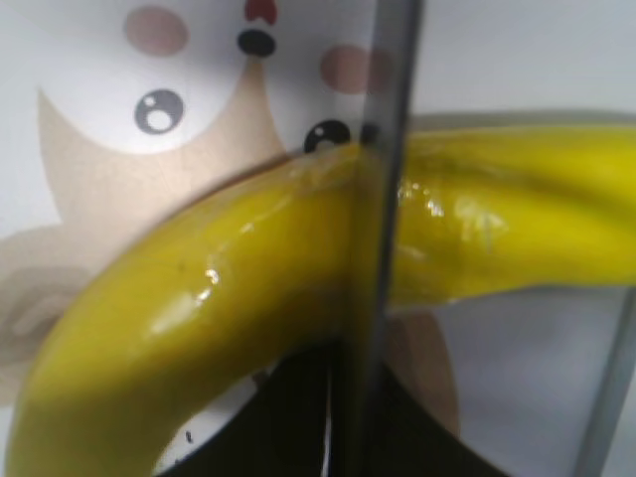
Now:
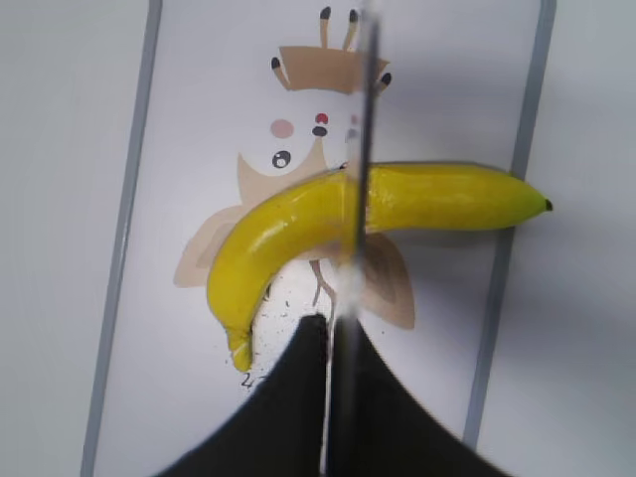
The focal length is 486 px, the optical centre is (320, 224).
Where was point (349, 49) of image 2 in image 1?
out of view
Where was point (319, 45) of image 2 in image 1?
out of view
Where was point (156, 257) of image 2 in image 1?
out of view
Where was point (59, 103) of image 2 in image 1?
out of view
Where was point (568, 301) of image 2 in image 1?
out of view
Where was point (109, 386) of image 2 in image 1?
out of view
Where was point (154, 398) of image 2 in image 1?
out of view
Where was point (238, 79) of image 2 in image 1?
out of view
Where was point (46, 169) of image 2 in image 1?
out of view
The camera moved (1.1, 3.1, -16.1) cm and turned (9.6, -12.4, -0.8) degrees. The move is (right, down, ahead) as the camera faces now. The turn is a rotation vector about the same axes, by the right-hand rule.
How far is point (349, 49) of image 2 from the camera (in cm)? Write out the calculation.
In image 1: out of view, so can't triangulate
Depth ≈ 27.1 cm
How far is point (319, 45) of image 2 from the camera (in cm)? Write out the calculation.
In image 1: out of view, so can't triangulate
Depth ≈ 27.3 cm
